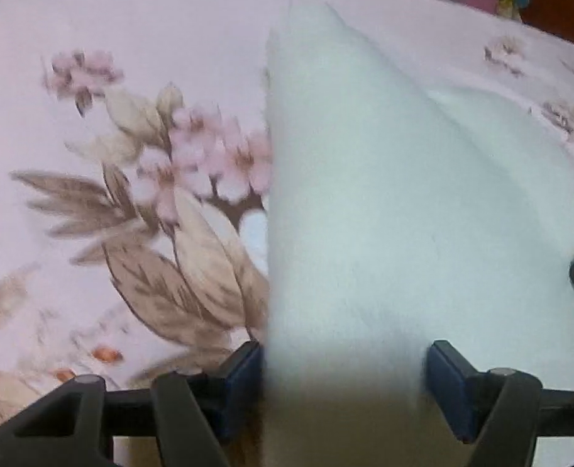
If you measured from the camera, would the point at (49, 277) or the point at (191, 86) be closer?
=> the point at (49, 277)
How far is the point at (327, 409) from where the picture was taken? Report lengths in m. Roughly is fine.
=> 0.14m
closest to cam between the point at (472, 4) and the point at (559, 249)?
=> the point at (559, 249)
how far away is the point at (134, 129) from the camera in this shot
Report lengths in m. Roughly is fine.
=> 0.23m
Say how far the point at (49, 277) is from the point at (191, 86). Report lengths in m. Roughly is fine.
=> 0.14m
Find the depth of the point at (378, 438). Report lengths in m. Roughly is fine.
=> 0.14m
